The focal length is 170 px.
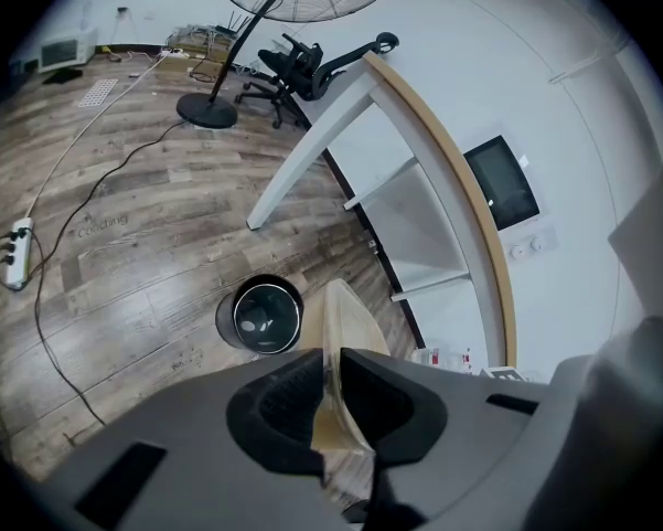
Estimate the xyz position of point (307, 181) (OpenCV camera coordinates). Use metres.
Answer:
(-0.203, -0.700, 1.311)

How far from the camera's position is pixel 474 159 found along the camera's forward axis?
42.1 cm

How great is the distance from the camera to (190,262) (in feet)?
1.89

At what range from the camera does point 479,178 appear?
43.0 cm

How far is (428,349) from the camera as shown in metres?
1.60

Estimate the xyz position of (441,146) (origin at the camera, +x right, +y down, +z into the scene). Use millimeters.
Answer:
(214, -234, 252)

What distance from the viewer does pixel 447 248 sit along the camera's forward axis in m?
1.33

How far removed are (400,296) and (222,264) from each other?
152.1cm

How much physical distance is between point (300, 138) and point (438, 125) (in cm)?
171.2

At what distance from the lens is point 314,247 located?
44.02 inches

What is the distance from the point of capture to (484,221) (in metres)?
0.25

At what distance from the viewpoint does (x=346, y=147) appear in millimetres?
1507

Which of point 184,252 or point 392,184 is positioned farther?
point 392,184

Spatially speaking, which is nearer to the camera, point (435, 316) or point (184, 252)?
point (184, 252)

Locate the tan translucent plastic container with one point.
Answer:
(345, 320)

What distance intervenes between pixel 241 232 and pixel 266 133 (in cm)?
102.3

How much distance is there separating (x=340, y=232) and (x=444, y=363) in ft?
5.55

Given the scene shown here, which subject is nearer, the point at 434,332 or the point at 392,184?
the point at 392,184
